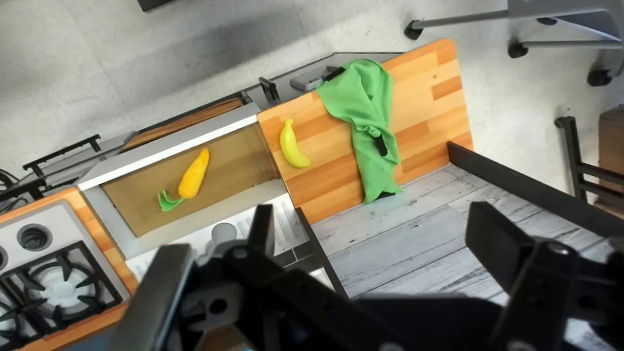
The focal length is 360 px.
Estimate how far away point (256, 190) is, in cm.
74.6
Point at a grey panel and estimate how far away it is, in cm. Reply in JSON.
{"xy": [405, 243], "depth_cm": 57.9}
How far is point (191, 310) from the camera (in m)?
0.099
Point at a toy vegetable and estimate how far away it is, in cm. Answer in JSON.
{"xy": [193, 176], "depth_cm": 70.2}
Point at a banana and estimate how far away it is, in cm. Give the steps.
Position in the image: (292, 145)
Endpoints: (283, 126), (300, 168)
Span in pixels = √((300 − 283)² + (168 − 126)²) = 45 px
True span ≈ 8.3 cm
Distance from the camera = focal length × true span ÷ span in pixels = 360 × 8.3 ÷ 45 = 66.4 cm
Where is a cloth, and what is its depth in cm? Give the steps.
Position in the image: (374, 115)
Endpoints: (345, 64), (399, 192)
Span in pixels = √((399 − 345)² + (192 − 64)²) = 139 px
True span ≈ 26.5 cm
Distance from the camera = focal length × true span ÷ span in pixels = 360 × 26.5 ÷ 139 = 68.6 cm
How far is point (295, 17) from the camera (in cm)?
114.7
